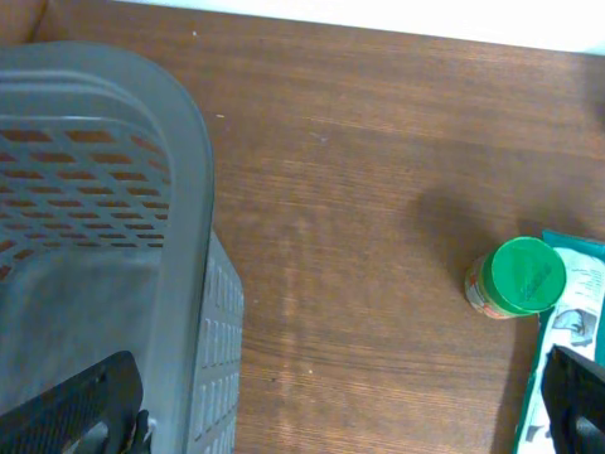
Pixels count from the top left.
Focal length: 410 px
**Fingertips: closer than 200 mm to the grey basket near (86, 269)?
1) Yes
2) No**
2

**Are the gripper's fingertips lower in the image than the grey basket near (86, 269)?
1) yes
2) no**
1

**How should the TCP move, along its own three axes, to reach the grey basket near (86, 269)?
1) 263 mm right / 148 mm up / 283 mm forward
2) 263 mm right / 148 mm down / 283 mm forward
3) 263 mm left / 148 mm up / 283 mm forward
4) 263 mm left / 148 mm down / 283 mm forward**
4

